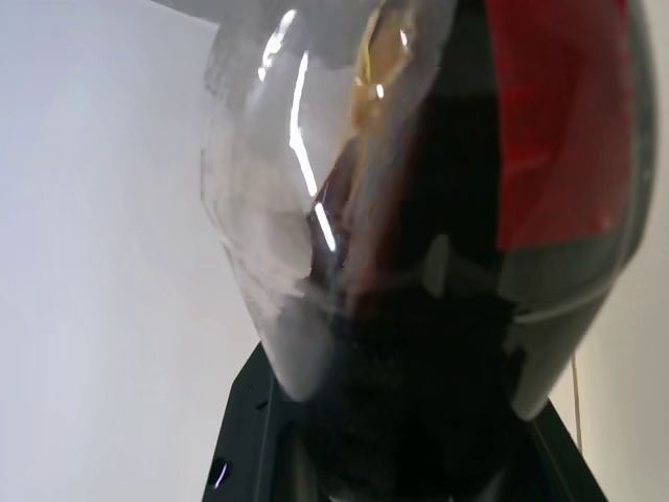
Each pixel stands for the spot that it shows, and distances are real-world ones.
As the crow flies, point 543,424 to point 558,464 is 8 mm.
The depth of point 558,464 is 62 mm.
The camera sees point 543,424 at a depth of 70 mm.
